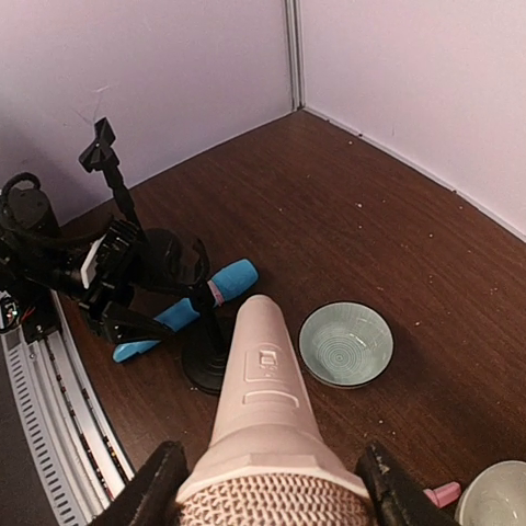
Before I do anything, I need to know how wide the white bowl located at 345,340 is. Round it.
It measures about 11 cm.
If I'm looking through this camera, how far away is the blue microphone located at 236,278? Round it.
The blue microphone located at 236,278 sits about 52 cm away.
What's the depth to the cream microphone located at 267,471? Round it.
About 6 cm.
